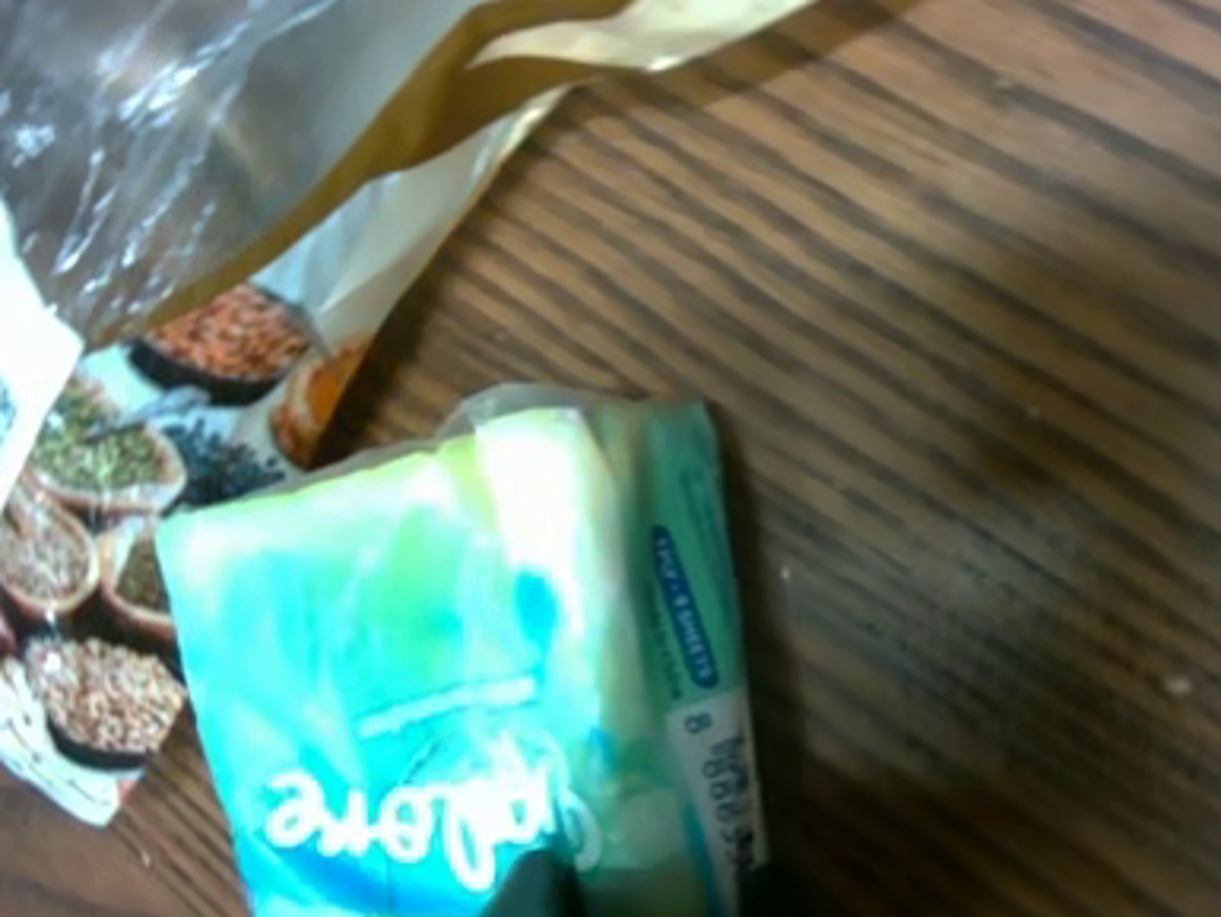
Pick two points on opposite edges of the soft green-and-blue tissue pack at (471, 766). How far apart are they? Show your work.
Real size: about 4.9 cm
Endpoints: (224, 799), (745, 730)
Size in the image = sqrt((745 - 224)^2 + (799 - 730)^2) = 526 px
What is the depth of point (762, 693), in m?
0.105
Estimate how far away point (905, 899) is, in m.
0.101
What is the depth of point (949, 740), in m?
0.099
